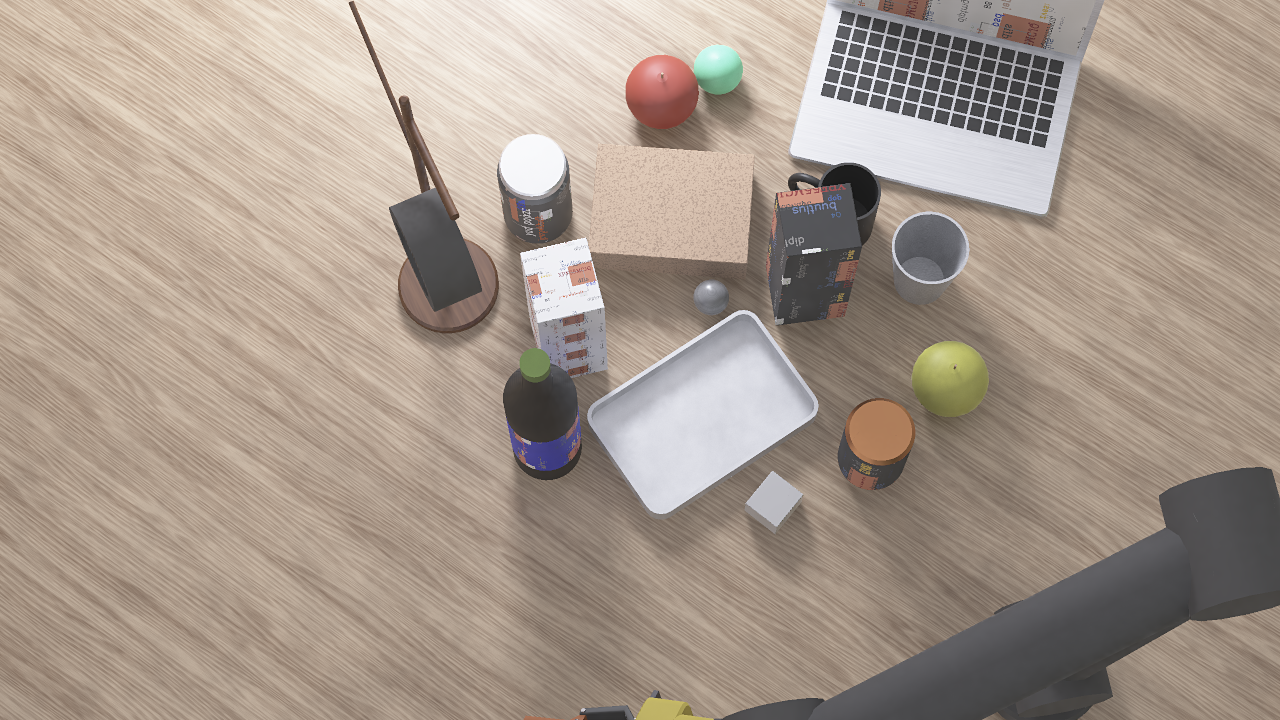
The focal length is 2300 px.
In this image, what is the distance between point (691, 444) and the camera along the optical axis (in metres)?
2.528

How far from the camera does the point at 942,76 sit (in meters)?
2.654

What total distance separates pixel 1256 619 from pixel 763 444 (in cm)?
56.0

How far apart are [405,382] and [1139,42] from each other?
0.938 metres

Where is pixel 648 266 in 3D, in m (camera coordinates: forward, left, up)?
(2.575, -0.010, 0.105)

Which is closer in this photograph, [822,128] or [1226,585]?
[1226,585]

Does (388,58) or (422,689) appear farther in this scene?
(388,58)

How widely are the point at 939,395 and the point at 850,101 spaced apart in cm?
38.2

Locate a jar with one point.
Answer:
(535,188)

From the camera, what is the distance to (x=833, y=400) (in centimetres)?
254.6

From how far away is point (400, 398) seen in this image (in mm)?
2548

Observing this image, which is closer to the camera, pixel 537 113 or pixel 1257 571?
pixel 1257 571

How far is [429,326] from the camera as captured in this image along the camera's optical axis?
2.561 meters

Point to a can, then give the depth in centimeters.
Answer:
[876,443], 241.6 centimeters

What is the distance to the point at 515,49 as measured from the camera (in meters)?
2.679

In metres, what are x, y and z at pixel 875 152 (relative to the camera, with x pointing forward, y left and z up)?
(2.625, -0.268, 0.237)

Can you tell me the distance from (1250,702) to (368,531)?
3.152 feet

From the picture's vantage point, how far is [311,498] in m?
2.513

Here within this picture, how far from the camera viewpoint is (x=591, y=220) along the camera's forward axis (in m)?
2.559
